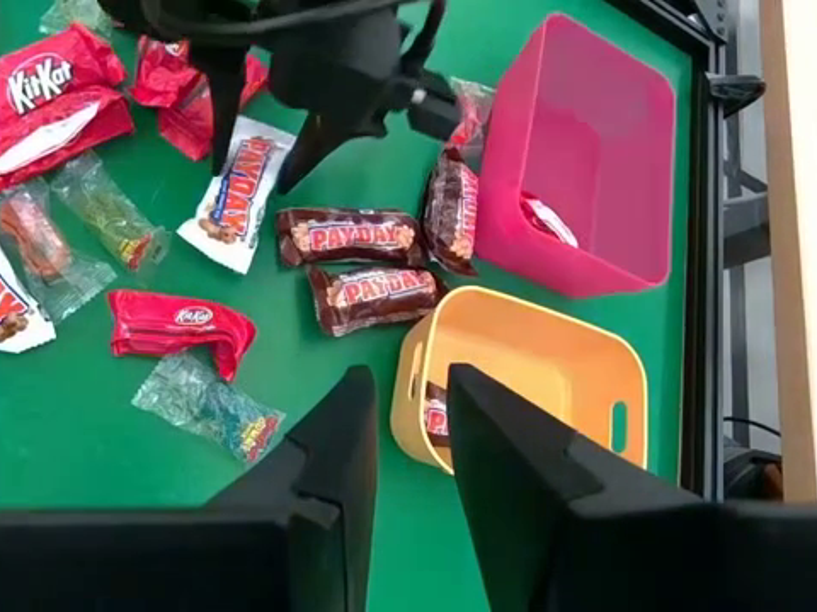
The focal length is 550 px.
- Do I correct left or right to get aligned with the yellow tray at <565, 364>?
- Right, no doubt.
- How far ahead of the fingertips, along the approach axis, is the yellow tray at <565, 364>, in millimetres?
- About 250 mm, forward only.
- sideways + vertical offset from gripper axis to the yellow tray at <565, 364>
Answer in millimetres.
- Shift 138 mm right and 119 mm down.
